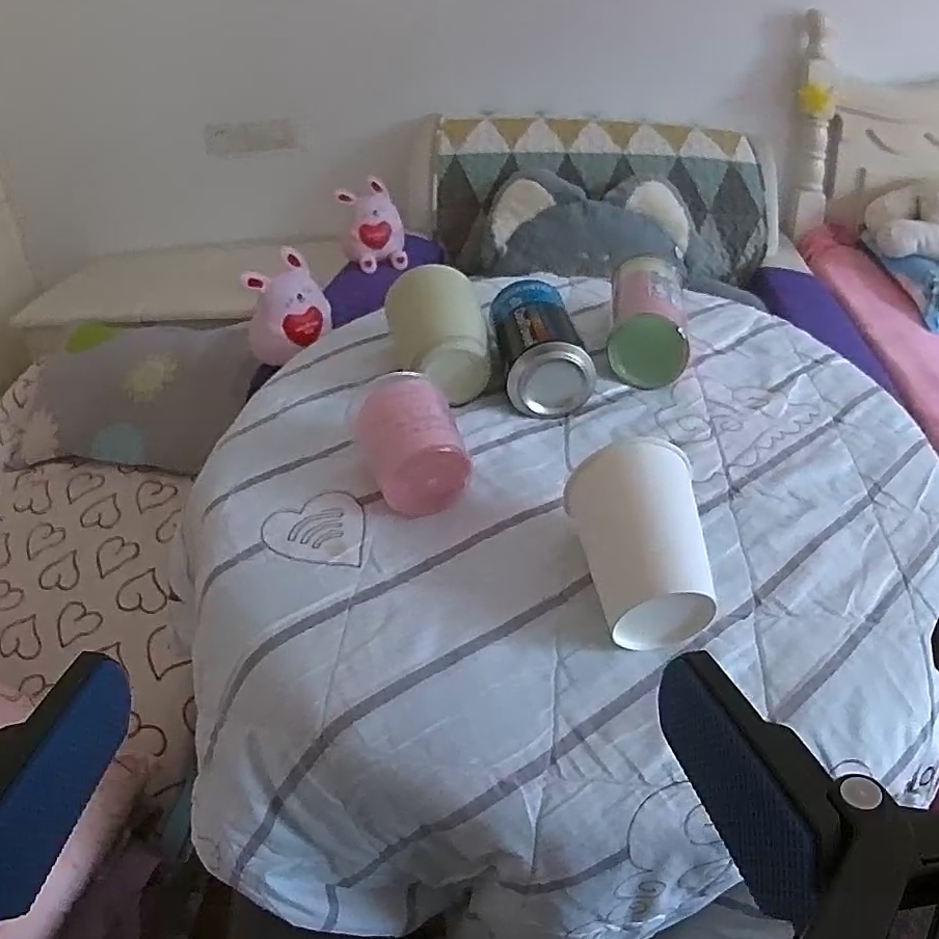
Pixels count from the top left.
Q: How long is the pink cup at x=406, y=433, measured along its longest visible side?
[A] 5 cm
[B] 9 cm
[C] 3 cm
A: [B] 9 cm
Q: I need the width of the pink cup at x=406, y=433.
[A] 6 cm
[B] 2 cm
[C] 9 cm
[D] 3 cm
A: [A] 6 cm
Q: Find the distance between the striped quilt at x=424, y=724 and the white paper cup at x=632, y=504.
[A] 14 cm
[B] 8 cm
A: [A] 14 cm
